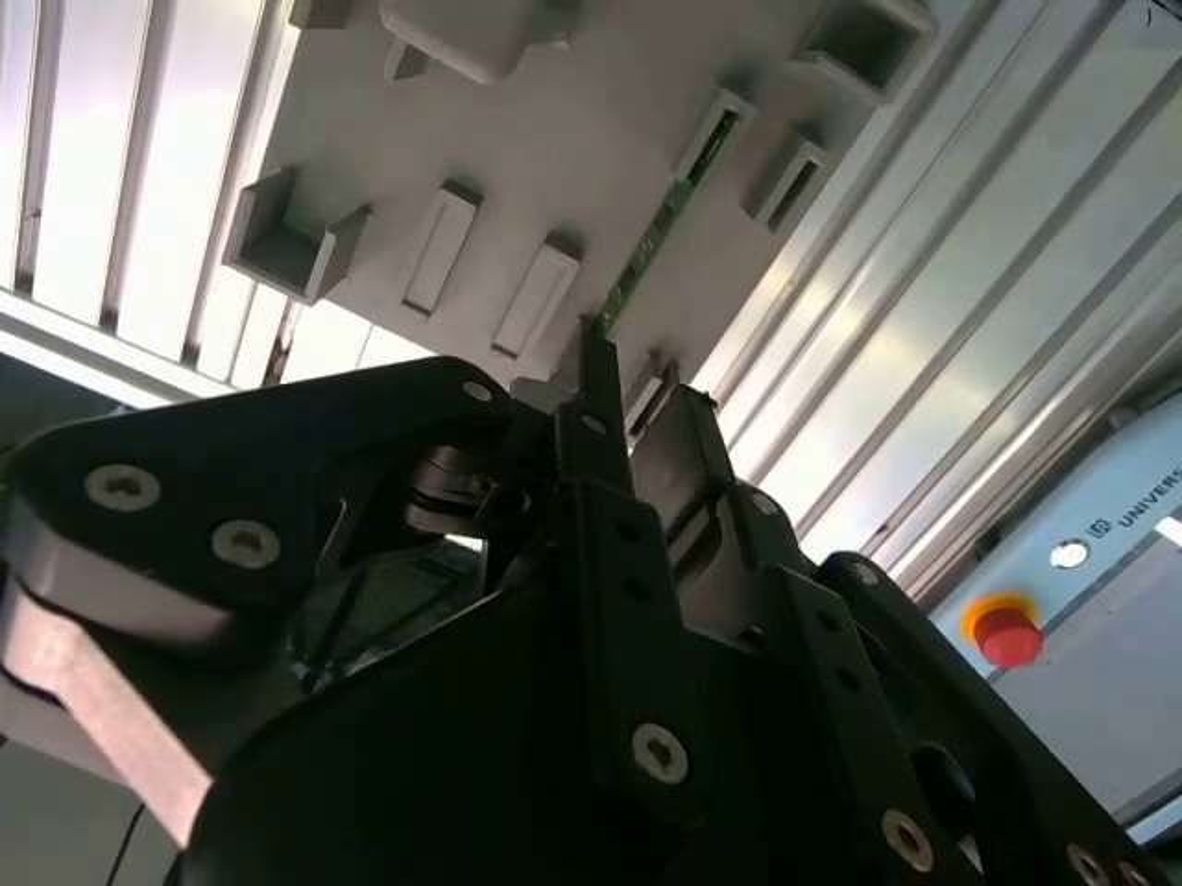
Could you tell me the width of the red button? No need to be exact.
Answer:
About 3 centimeters
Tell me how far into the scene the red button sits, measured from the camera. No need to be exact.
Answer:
About 35 centimeters
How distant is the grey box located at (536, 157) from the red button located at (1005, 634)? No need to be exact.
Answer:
About 31 centimeters
